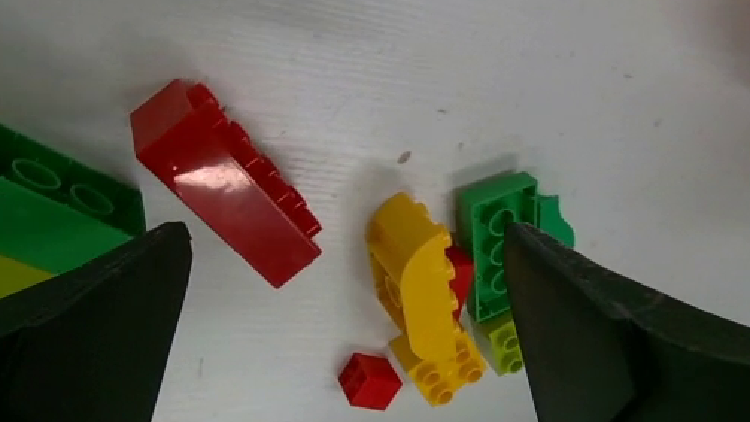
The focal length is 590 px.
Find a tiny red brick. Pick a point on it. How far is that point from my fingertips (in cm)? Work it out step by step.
Where the fingertips would meet: at (341, 234), depth ≈ 14.9 cm
Tiny red brick: at (369, 379), depth ≈ 24.5 cm
Forward = object depth − fingertip depth = 24.5 − 14.9 = 9.6 cm
Right of the fingertips ≈ 0.8 cm
Down from the fingertips ≈ 7.2 cm
Straight-line distance = √(forward² + right² + down²) = √(9.6² + 0.8² + 7.2²) = 12.0 cm
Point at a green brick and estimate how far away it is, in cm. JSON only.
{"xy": [24, 203], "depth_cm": 14.3}
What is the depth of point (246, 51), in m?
0.180
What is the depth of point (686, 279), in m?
0.333
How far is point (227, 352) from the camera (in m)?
0.227
